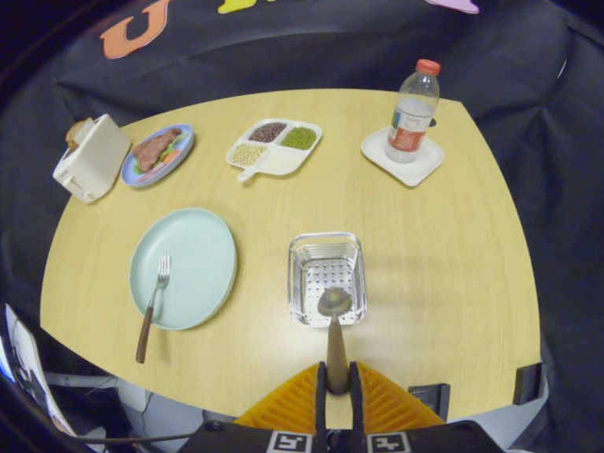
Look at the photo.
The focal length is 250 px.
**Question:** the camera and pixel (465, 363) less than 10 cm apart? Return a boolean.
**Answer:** false

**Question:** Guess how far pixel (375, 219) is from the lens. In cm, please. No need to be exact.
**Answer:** 37 cm

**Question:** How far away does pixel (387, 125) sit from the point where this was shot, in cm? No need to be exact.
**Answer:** 48 cm

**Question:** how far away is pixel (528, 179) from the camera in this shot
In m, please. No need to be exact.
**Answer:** 0.60 m

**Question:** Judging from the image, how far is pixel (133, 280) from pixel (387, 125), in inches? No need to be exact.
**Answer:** 23 in

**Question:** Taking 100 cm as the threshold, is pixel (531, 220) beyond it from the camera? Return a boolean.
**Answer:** false

